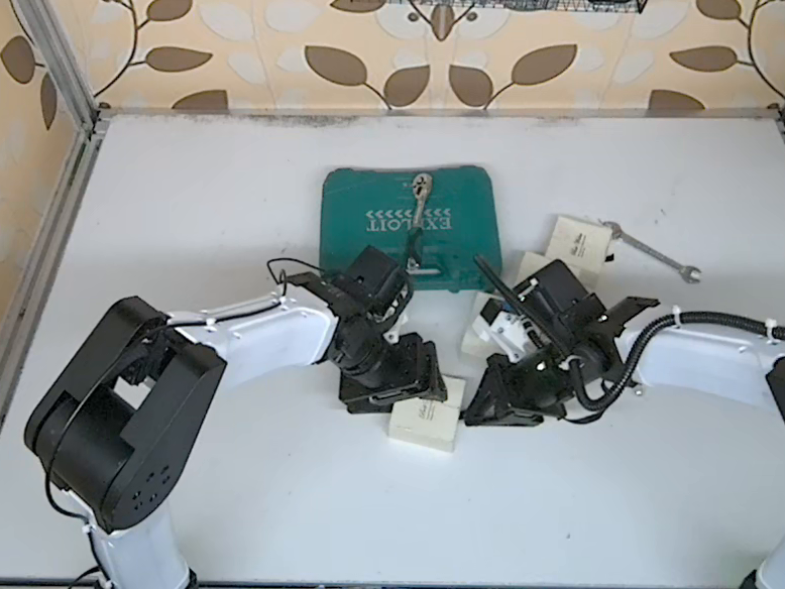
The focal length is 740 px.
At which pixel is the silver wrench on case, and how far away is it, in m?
(421, 186), 1.048 m
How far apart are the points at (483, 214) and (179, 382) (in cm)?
64.3
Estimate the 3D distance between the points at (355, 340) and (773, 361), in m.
0.360
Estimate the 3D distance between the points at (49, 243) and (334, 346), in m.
0.646
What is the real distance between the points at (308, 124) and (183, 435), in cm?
77.6
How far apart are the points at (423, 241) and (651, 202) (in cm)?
37.1
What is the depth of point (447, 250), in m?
1.001
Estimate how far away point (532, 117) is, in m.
1.226
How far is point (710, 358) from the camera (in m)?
0.573
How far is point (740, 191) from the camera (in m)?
1.132
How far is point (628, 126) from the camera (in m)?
1.226
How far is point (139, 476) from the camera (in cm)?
46.8
